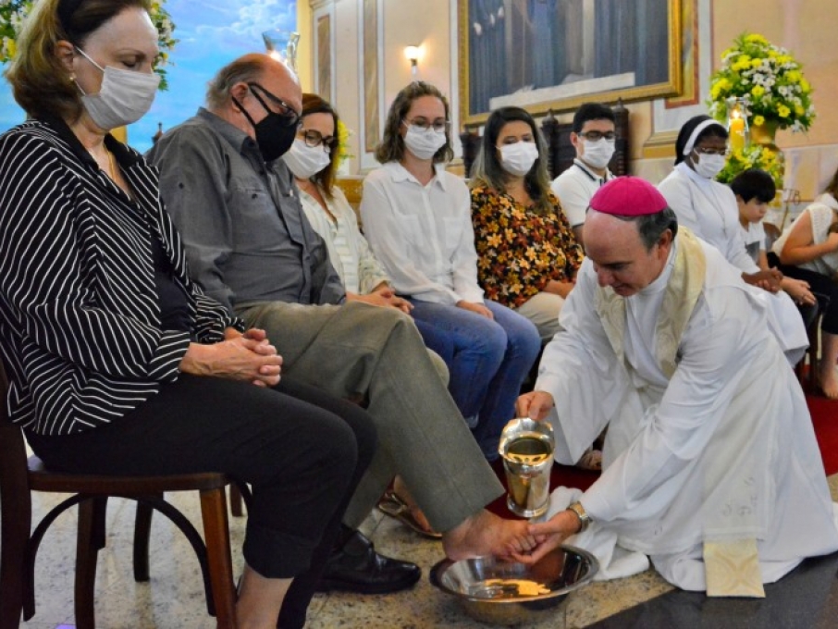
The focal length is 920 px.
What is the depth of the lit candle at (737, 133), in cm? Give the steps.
Endpoints: (737, 117), (737, 152)
True size ≈ 20.6 cm
Size in the image = 152 − 117 = 35 px
Depth = focal length × true size / size in the image = 920 × 20.6 / 35 = 541.5 cm
